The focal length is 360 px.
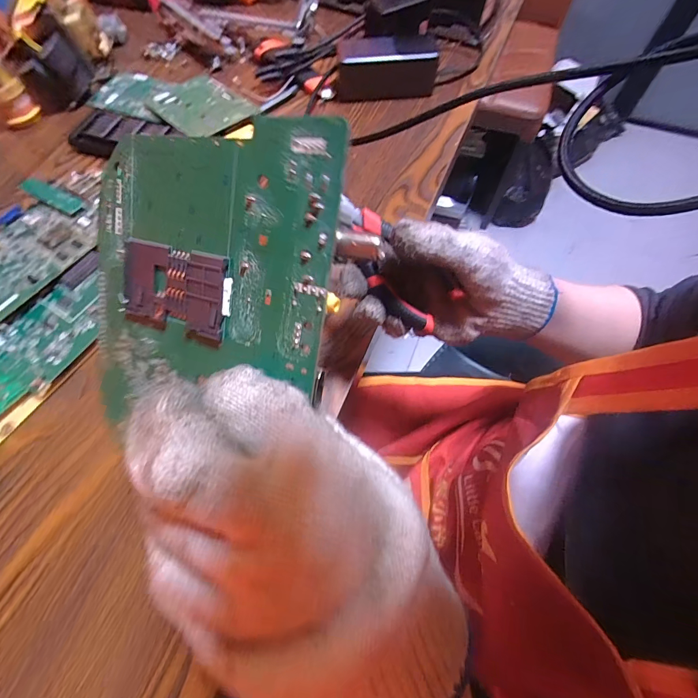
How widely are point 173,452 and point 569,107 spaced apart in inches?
61.71

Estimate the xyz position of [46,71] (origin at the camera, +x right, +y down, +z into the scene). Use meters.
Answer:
(-0.366, -0.335, 0.433)

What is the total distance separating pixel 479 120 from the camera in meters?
0.910

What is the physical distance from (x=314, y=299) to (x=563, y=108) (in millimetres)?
1455

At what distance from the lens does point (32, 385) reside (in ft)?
0.980

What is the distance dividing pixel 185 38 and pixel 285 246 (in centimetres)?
60.5

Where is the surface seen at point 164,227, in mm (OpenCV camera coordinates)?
(-74, -49, 143)

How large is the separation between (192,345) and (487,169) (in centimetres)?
121.1

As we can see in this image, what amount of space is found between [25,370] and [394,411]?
1.184ft

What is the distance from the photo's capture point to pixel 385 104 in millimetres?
475

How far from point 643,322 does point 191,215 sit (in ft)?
1.209

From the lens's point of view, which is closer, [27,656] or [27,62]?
[27,656]

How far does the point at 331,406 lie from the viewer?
1.027ft

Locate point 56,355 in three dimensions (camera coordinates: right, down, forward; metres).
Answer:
(-0.253, 0.005, 0.309)

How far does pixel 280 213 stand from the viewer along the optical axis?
0.120m

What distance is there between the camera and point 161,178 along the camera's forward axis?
0.461ft

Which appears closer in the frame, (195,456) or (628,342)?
(195,456)

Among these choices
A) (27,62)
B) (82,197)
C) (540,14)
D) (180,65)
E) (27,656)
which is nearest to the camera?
(27,656)

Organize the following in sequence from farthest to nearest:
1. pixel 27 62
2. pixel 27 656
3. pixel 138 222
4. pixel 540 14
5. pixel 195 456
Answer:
pixel 540 14 > pixel 27 62 > pixel 27 656 > pixel 138 222 > pixel 195 456

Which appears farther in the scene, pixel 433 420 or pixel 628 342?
pixel 433 420

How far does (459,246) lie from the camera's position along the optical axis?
0.229 m

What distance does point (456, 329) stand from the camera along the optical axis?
0.277m

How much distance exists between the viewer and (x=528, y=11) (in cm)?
97.7
